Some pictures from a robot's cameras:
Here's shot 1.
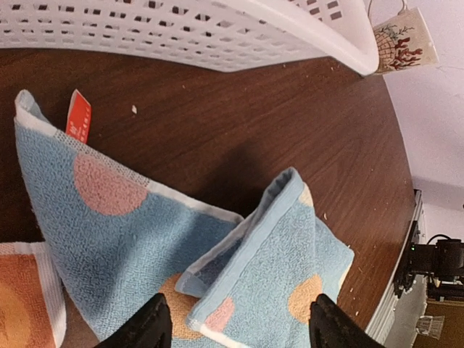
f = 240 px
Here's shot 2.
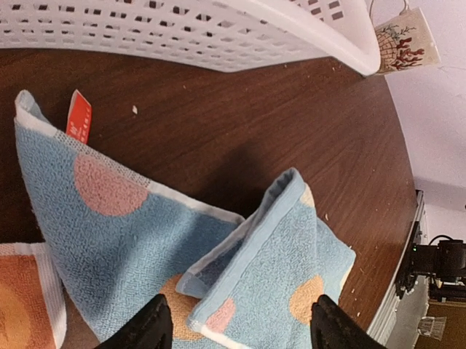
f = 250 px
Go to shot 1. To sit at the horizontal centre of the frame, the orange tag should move right.
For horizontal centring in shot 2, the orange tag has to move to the right.
